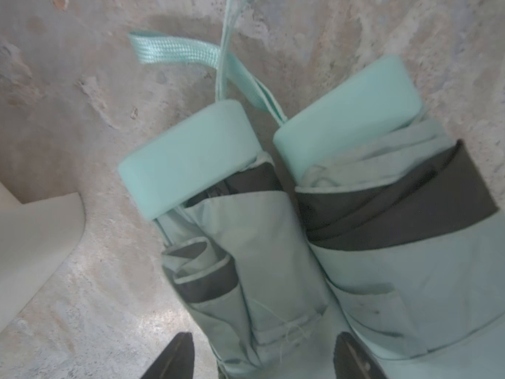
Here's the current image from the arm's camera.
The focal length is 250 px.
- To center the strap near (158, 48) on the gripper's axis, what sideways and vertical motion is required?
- left by 4.5 cm; up by 9.5 cm
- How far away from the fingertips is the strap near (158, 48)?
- roughly 12.0 cm
